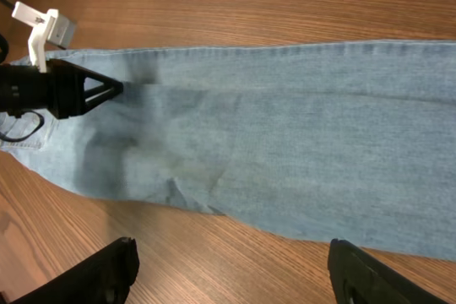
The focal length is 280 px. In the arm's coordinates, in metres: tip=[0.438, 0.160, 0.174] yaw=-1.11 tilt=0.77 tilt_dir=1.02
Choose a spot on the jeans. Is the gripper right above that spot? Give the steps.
Jeans: at (320, 127)
Spot straight below the gripper: (323, 224)
Error right in the image ≈ 0.003 m
Error up in the image ≈ 0.093 m
Image right, in the arm's axes = (cos(yaw), sin(yaw)) = (cos(-1.11), sin(-1.11)) = (0.445, -0.896)
Image up, in the arm's axes = (-sin(yaw), cos(yaw)) = (0.896, 0.445)
Move = error right × image right + error up × image up = 0.003 × (0.445, -0.896) + 0.093 × (0.896, 0.445) = (0.085, 0.039) m
Goal = tip + move = (0.438, 0.160) + (0.085, 0.039) = (0.523, 0.199) m
Distance to move = √(0.085² + 0.039²) = 0.094 m
Lined up (within 0.02 m)? 0.094 ≥ 0.02, so no
